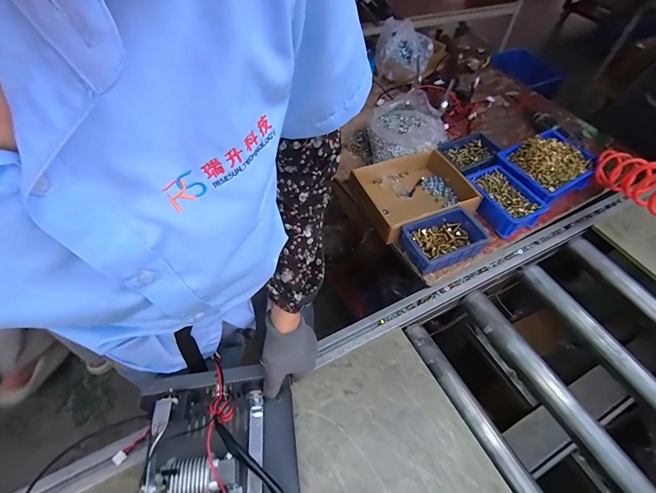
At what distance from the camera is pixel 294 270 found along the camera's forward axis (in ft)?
1.405

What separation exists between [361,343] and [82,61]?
0.543 metres

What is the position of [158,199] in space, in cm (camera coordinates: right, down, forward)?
(-9.9, -2.8, 20.2)

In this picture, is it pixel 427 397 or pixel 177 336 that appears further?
pixel 427 397

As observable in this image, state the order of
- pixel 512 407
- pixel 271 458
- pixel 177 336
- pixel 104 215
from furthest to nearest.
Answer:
pixel 512 407
pixel 271 458
pixel 177 336
pixel 104 215

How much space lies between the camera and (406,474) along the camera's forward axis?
482mm

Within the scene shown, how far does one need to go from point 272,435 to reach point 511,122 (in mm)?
978

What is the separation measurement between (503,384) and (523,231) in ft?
1.583

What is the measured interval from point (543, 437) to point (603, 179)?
1.865 ft

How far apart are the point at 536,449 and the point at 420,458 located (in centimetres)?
42.7

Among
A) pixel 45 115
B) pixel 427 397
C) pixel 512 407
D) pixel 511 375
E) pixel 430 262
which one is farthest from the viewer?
pixel 512 407

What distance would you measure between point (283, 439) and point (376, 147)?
2.037ft

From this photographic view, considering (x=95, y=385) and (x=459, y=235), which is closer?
(x=459, y=235)

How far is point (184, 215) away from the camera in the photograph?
21.6 centimetres

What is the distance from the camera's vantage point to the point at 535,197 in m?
0.706

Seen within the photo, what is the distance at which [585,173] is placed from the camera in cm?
73.3

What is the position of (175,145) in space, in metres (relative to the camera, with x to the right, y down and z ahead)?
(-0.085, -0.056, 0.193)

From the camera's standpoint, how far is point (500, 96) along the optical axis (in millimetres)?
1043

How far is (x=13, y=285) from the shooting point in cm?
19.0

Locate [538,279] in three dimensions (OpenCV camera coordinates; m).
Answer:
(0.425, 0.067, 0.704)

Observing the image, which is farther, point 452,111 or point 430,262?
point 452,111

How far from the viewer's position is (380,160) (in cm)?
80.2

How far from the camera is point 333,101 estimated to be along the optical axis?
295 mm
